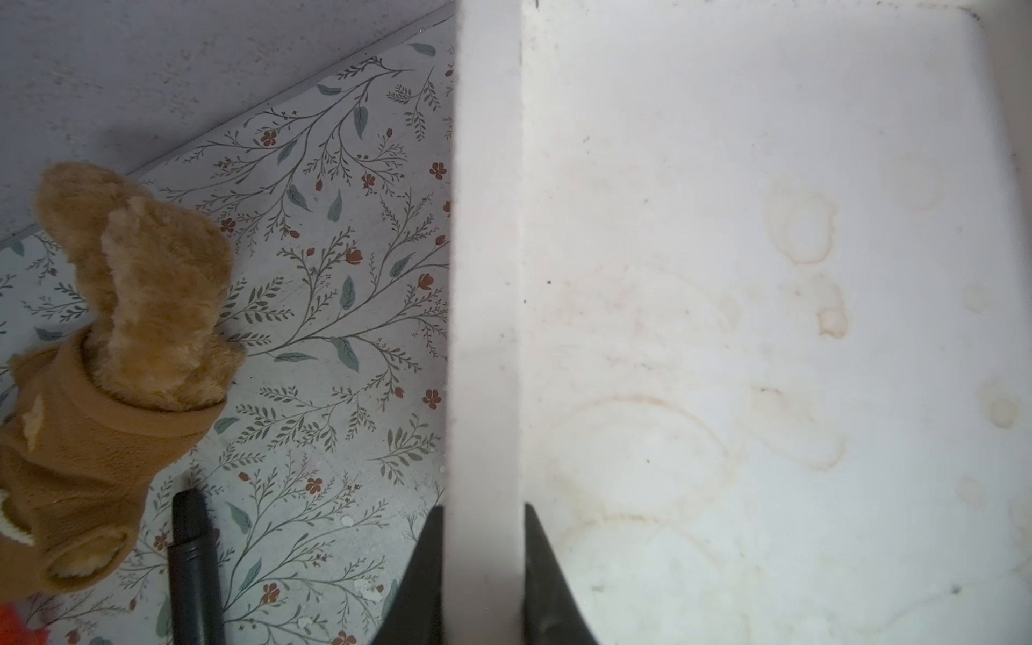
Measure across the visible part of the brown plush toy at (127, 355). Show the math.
Physical size ~ 23.7 cm
Edges: (91, 585), (152, 198)
Size in the image = sqrt((152 - 91)**2 + (585 - 198)**2) = 392 px
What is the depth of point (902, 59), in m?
0.117
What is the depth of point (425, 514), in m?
0.317
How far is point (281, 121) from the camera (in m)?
0.364
